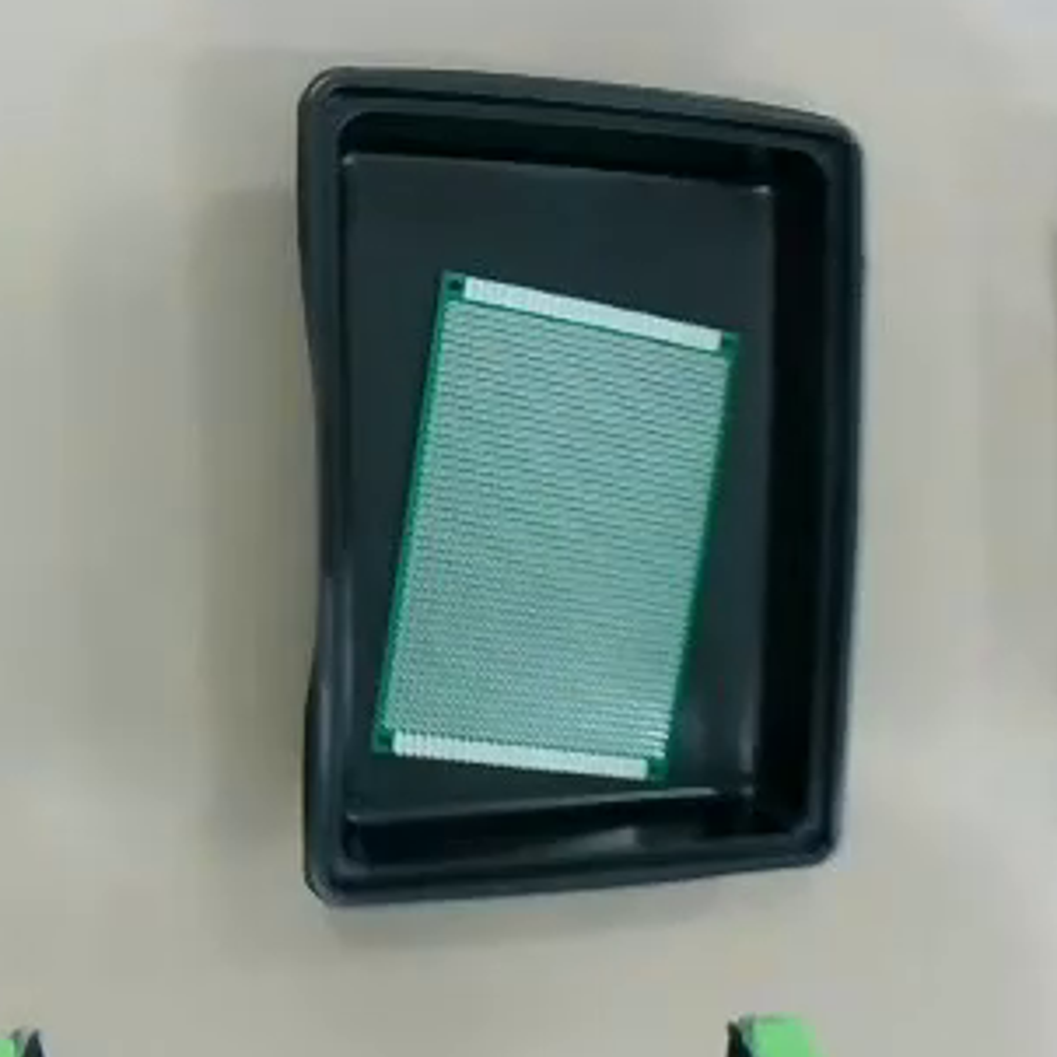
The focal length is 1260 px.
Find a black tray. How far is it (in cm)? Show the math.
Position in the image: (712, 211)
Opposite edges: (579, 85), (579, 883)
Apparent size = 883 - 85 = 798 px
Physical size ~ 18.9 cm
Depth = focal length * physical size / apparent size = 1260 * 18.9 / 798 = 29.8 cm
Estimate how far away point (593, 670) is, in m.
0.323
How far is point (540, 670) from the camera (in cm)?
32.0
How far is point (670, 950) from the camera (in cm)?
34.3
